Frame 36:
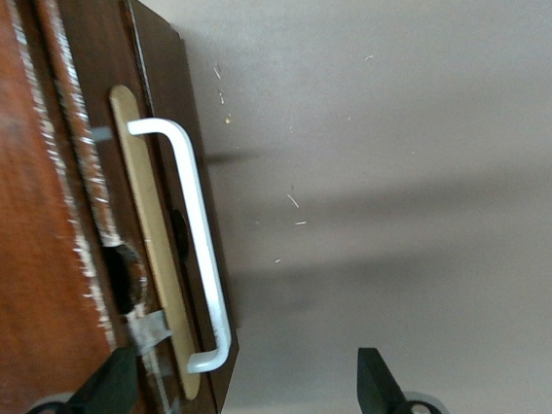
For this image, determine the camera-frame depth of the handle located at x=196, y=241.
Approx. 23.9 centimetres
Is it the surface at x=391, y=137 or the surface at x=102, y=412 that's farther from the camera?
The surface at x=391, y=137
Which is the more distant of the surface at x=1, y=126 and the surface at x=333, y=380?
The surface at x=333, y=380
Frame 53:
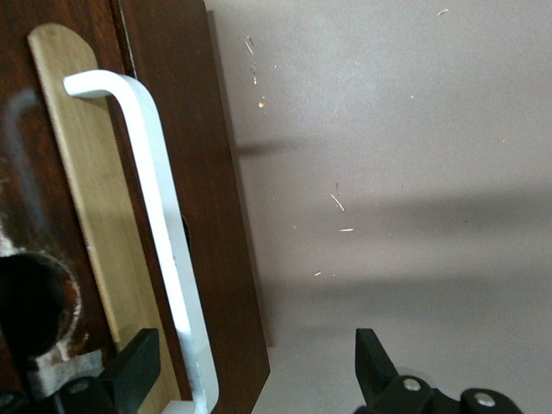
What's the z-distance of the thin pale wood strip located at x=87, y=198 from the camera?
Approx. 13.5 centimetres
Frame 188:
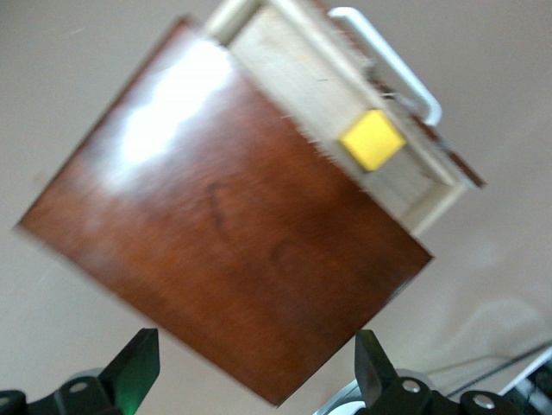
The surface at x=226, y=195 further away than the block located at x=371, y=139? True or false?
False
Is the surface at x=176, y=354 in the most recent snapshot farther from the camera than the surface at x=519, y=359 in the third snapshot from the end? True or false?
True
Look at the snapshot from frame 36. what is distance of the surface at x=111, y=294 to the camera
Approx. 18.9 centimetres
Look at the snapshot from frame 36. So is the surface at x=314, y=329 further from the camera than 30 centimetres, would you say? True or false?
True
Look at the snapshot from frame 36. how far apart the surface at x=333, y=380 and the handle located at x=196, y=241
Approx. 28.1 centimetres
